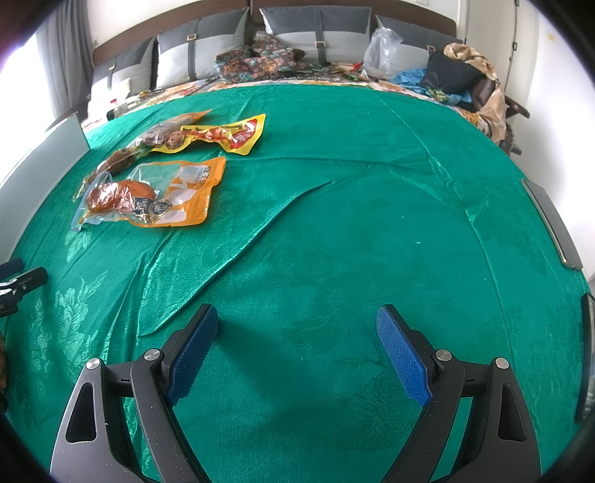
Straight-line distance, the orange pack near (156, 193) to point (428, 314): 22.4 centimeters.
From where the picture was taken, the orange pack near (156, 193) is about 17.1 centimeters away.
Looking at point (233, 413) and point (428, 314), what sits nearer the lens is point (233, 413).
